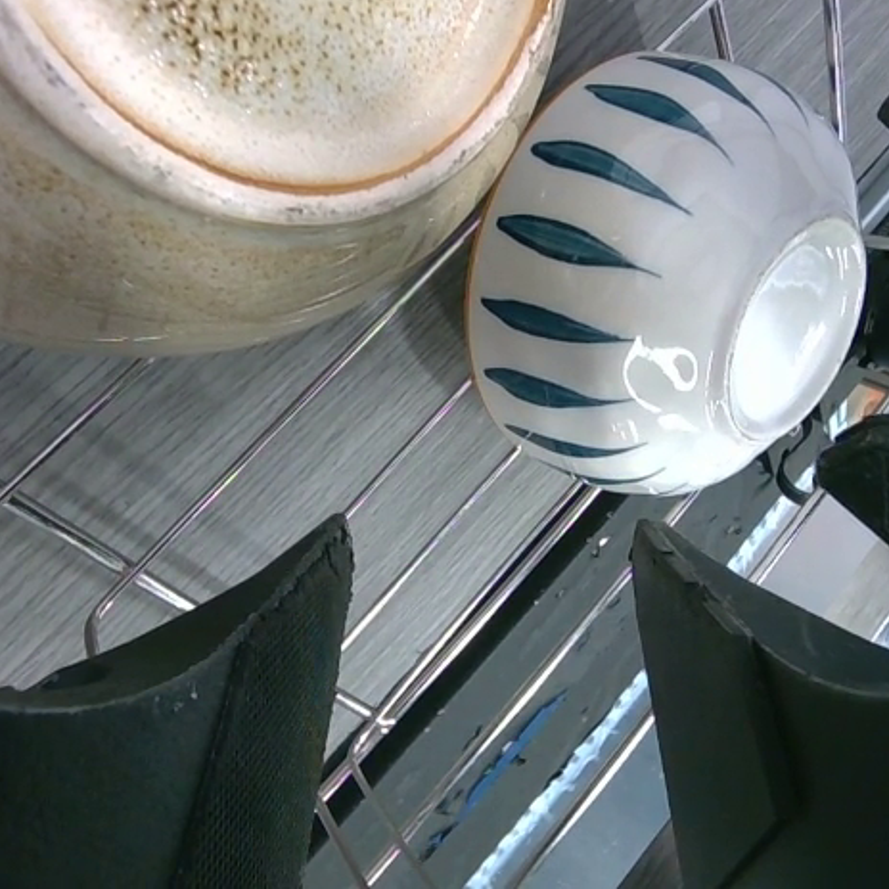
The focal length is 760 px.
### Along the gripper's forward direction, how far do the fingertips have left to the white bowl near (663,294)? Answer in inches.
1.3 inches

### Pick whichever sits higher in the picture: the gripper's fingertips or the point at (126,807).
the gripper's fingertips

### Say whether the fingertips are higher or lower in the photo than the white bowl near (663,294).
lower

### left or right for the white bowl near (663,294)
right

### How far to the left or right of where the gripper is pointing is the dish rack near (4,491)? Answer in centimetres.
left 9.8 centimetres

